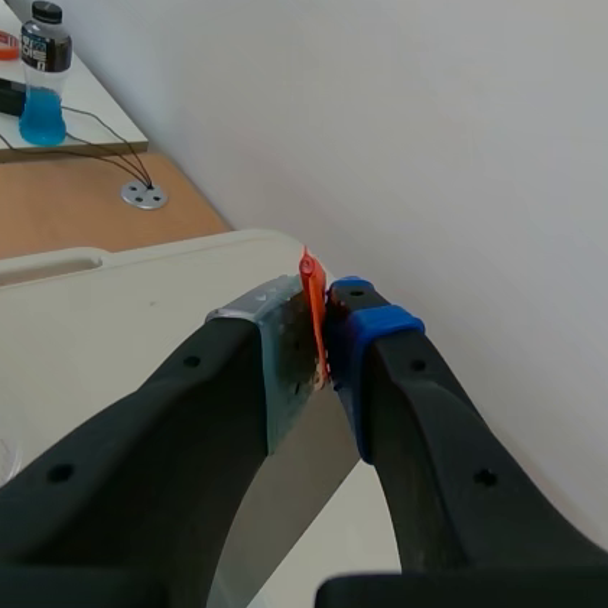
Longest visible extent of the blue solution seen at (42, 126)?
8.9 cm
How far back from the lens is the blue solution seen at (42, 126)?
91.3 cm
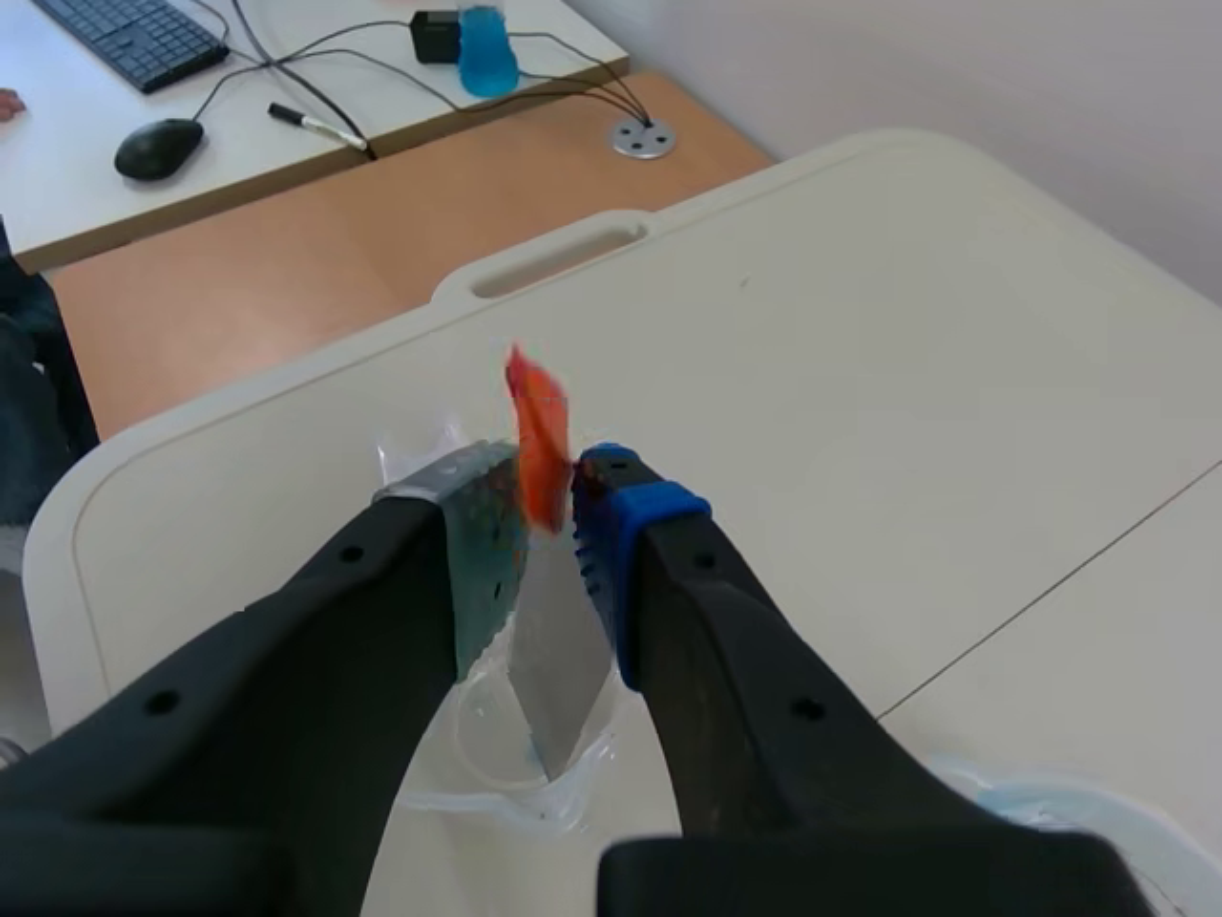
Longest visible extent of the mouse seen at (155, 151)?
9.0 cm
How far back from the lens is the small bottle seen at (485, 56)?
82.3 cm
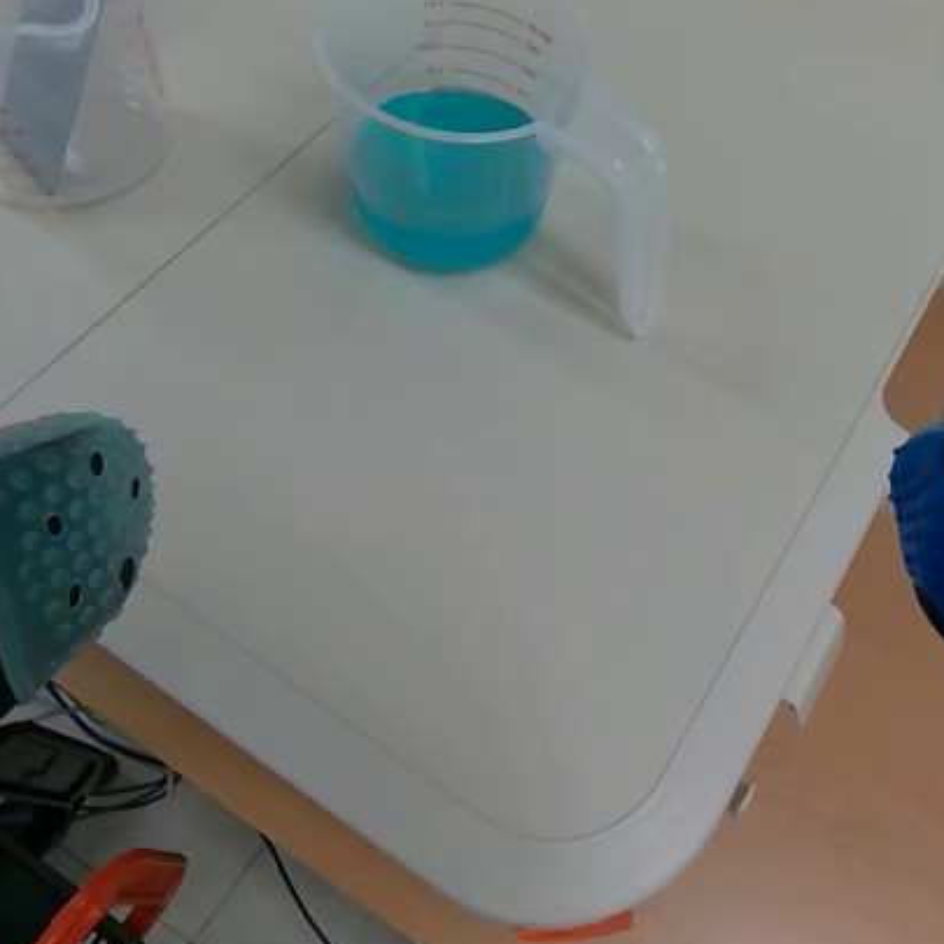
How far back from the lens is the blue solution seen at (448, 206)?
32.3 cm
